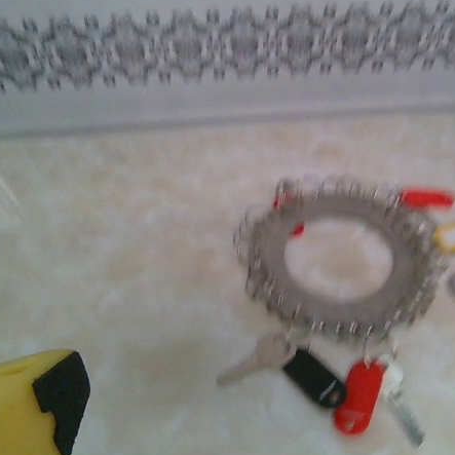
Question: Told to pick the object farther left in the photo, which should the robot choose: the red tag located at 352,418 or the yellow tag located at 453,237?
Answer: the red tag

Question: The yellow tag located at 453,237 lands on which side, right or left, if the image is flipped side-to-side?
Answer: left

Question: Would taping a card over the right half of the image leave the red tag located at 352,418 mostly uncovered?
Answer: no

